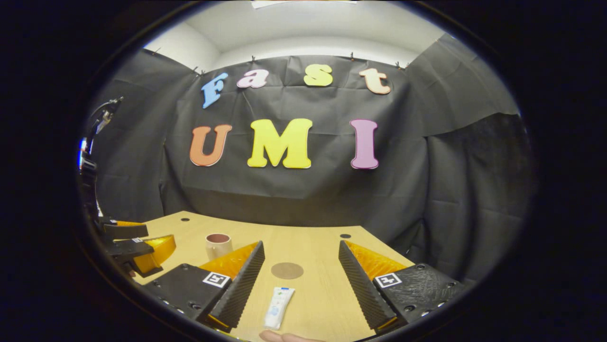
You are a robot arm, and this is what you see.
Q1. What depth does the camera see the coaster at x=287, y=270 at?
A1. about 0.362 m

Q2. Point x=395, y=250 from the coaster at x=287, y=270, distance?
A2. about 0.730 m

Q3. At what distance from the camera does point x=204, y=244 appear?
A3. about 0.431 m

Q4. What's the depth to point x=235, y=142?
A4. about 0.837 m

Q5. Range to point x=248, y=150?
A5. about 0.826 m

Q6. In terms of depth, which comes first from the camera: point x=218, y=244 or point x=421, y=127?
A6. point x=218, y=244

